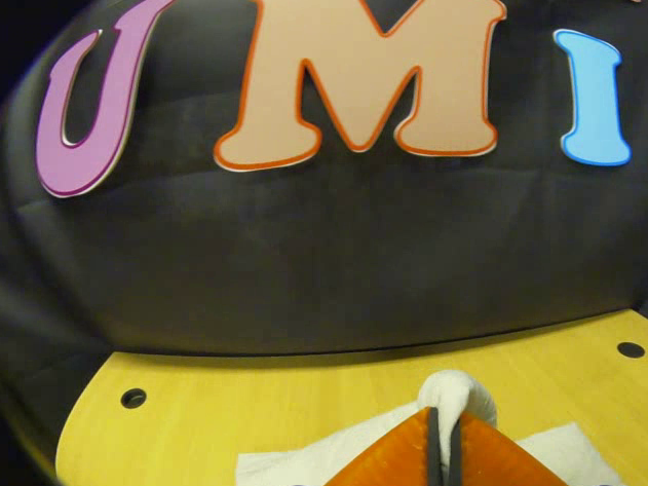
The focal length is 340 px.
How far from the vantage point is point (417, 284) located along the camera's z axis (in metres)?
0.395

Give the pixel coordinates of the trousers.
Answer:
(288,479)

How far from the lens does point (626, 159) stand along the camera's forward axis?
329 millimetres

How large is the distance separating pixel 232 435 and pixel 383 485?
0.339 m

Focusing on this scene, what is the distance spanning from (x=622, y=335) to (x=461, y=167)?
442 millimetres

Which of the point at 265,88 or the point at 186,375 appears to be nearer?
the point at 265,88

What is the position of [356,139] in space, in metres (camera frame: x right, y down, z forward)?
(0.028, -0.124, 0.333)

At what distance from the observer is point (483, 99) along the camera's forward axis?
0.316 meters

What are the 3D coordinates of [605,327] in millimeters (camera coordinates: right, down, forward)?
(479, 168, 398)

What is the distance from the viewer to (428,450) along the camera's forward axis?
0.289 feet

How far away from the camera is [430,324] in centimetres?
42.1

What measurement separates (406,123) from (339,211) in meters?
0.129

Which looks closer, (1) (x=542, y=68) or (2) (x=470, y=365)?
(1) (x=542, y=68)

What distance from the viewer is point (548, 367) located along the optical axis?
348 millimetres

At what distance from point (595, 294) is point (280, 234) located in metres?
0.501

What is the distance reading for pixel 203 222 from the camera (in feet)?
1.188

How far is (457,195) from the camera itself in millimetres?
356
